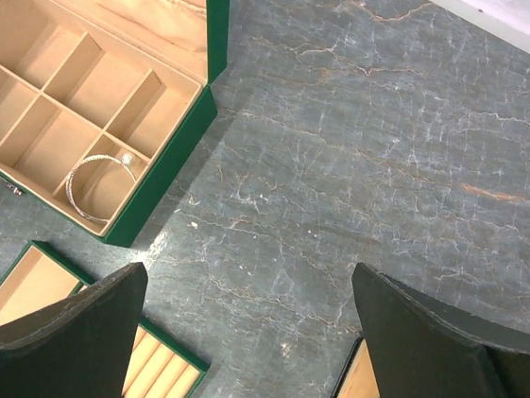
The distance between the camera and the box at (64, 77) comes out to three hundred eighty-three millimetres.
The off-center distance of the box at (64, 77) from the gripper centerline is one hundred ninety-four millimetres left.
